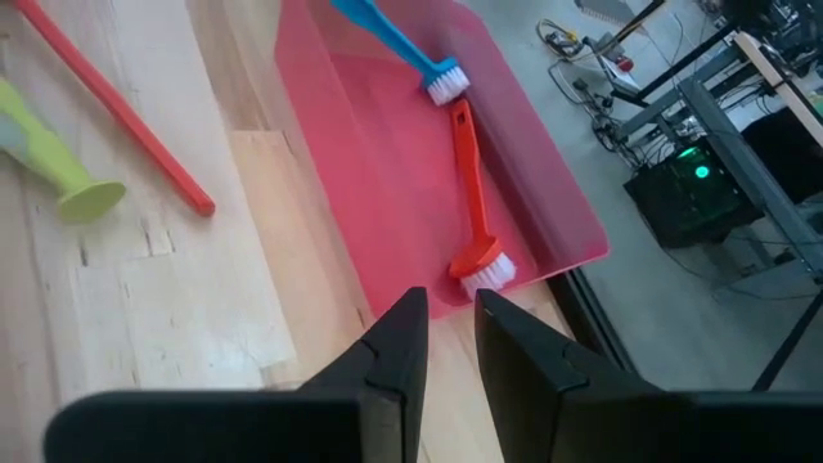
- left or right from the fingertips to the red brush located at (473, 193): right
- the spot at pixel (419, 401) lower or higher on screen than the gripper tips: lower
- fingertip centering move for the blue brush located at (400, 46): 2.0 centimeters to the left, 7.8 centimeters up
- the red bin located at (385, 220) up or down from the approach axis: down
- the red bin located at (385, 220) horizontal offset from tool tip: 2.6 centimeters to the left
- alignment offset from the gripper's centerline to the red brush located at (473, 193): 4.2 centimeters to the right, 3.9 centimeters down
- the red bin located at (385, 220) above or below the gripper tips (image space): above
